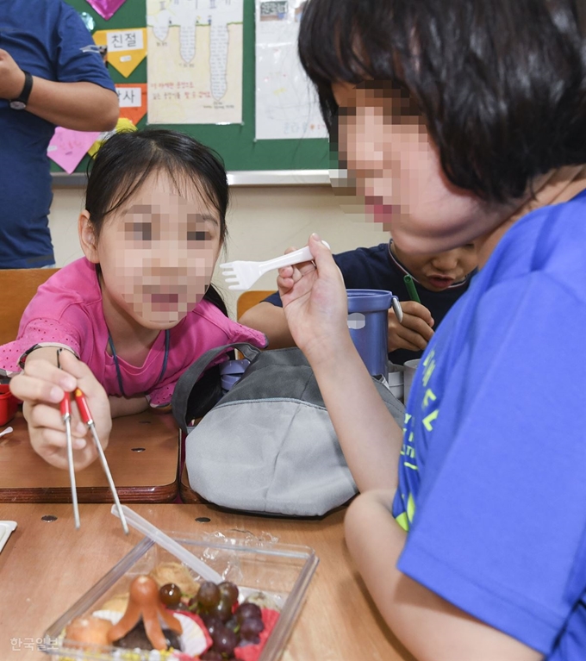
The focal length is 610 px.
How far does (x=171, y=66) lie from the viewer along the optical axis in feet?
6.65

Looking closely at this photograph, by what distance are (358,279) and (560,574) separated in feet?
3.87

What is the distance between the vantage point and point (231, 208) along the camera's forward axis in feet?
6.80

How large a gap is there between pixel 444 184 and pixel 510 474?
23cm

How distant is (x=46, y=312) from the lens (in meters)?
0.91

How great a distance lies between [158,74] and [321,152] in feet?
1.98

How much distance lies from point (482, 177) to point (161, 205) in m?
0.58

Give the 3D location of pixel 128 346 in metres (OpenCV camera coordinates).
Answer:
(-0.29, 0.03, 1.10)

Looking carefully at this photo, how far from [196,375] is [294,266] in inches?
7.4

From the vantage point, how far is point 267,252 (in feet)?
7.04

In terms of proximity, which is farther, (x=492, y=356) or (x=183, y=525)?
(x=183, y=525)

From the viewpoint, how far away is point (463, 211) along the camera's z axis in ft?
1.54

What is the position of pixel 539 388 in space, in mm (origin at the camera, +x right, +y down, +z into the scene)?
(129, 30, 321)

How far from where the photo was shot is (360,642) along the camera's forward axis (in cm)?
43

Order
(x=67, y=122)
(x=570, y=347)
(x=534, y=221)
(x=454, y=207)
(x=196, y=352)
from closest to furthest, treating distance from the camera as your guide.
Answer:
(x=570, y=347) → (x=534, y=221) → (x=454, y=207) → (x=196, y=352) → (x=67, y=122)

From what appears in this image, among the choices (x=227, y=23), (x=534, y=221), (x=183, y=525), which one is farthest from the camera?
(x=227, y=23)

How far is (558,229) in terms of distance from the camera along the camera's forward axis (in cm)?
36

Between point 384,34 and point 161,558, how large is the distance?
44cm

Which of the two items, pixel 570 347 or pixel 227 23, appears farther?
pixel 227 23

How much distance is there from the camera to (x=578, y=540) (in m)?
0.32

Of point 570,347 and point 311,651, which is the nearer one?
point 570,347

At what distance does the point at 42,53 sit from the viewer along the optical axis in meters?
1.46

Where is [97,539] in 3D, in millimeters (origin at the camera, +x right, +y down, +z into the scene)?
(-182, 195, 569)
